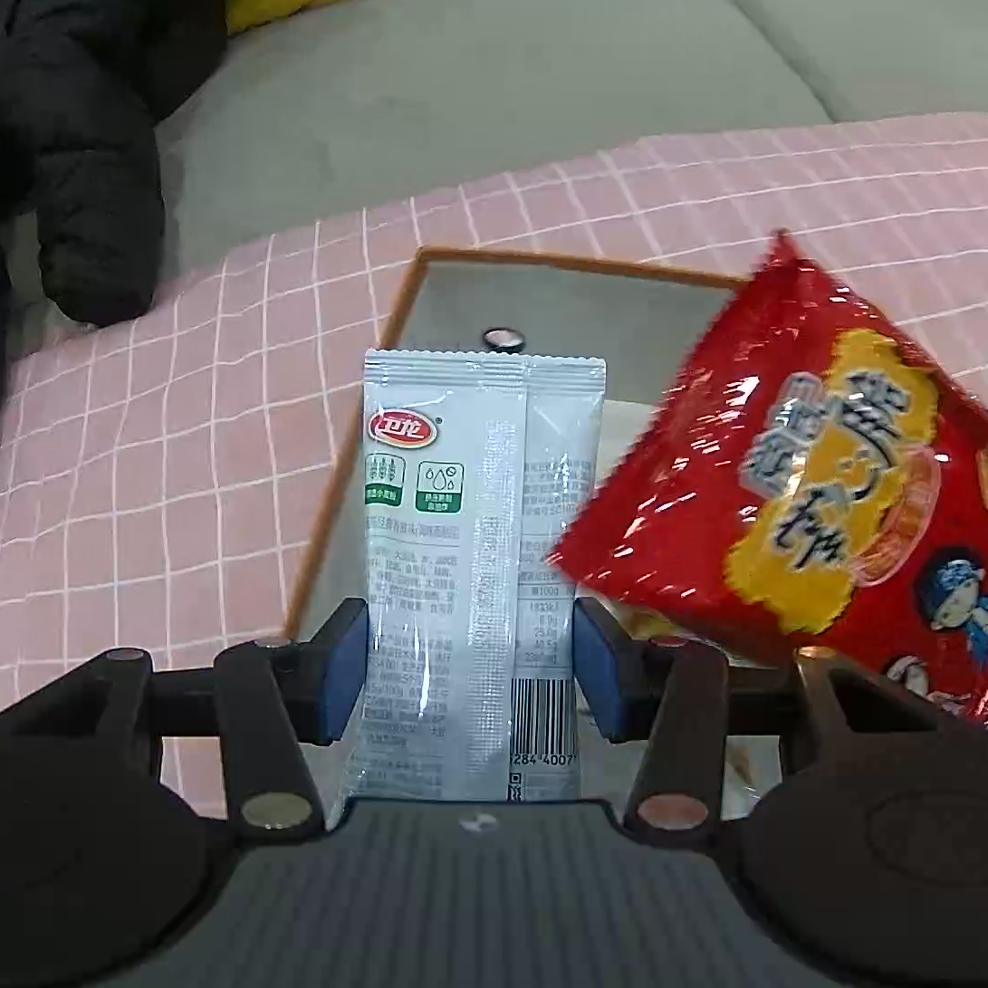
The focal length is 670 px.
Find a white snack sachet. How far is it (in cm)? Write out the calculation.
Pixel: (474, 519)
Edges: (366, 571), (561, 580)
Size in pixels = √((561 - 366)² + (580 - 571)²) = 195 px
Physical size ≈ 4.8 cm
Depth = focal length × physical size / size in pixels = 670 × 4.8 / 195 = 16.5 cm
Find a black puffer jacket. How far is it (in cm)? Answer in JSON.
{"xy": [12, 84], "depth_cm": 39.6}
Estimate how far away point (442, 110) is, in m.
0.521
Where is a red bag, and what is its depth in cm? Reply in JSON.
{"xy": [836, 501], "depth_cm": 14.6}
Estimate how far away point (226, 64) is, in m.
0.615
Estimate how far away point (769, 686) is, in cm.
8.7
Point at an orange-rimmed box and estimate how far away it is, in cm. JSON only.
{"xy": [398, 320], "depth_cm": 28.5}
